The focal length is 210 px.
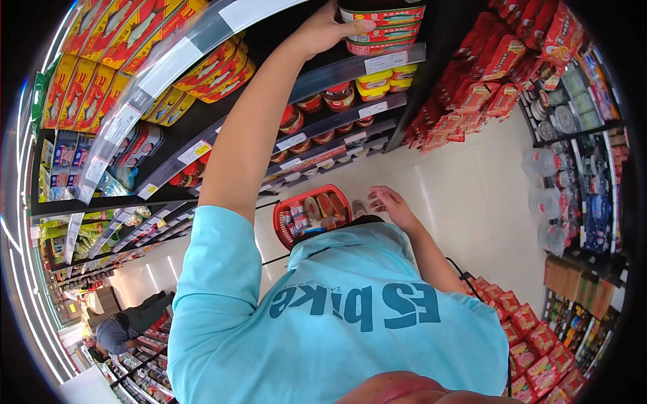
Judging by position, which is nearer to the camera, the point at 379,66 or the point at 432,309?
the point at 432,309

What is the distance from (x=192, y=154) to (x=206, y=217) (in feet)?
0.89

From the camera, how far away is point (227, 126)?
0.24 m

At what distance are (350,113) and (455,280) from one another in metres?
0.54

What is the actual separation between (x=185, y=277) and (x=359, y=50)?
0.45 m

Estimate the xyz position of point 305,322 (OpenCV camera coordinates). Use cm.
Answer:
(-1.8, 13.9, 22.1)

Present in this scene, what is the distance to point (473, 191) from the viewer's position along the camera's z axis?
1.24 m

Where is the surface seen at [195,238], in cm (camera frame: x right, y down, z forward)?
(-15.8, 3.9, 22.6)

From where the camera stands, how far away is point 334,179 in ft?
5.06

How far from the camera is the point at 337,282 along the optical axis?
32.5cm

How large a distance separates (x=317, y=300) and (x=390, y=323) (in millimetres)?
104

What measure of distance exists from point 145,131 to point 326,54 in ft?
1.51

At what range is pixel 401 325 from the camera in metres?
0.22

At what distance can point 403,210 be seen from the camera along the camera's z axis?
1.600 ft

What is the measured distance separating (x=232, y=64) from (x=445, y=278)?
63.3cm

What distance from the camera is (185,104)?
371 millimetres

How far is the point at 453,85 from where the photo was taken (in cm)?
35.3

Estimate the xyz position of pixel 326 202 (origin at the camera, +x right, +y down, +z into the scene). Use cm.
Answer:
(3.7, -2.8, 122.5)

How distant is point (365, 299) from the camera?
281 millimetres
